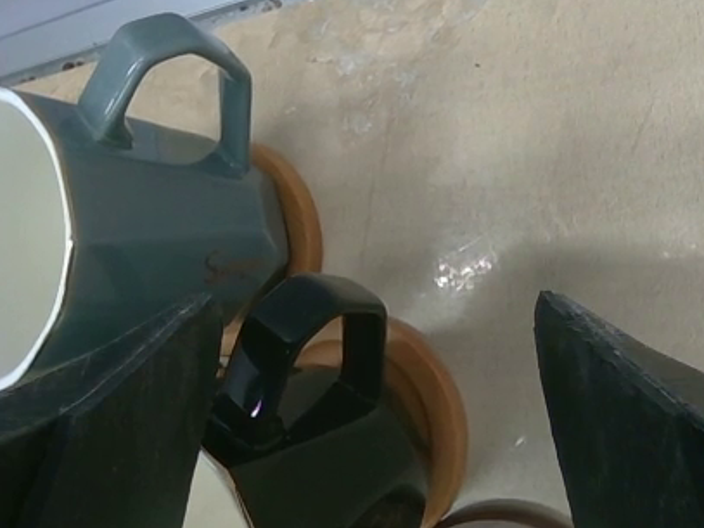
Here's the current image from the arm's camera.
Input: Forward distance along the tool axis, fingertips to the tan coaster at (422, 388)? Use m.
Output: Approximately 0.029 m
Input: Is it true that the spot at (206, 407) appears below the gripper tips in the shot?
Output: Yes
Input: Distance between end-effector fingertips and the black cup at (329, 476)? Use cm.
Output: Approximately 5.2 cm
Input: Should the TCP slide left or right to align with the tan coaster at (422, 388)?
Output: Right
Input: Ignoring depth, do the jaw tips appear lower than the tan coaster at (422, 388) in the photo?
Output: No
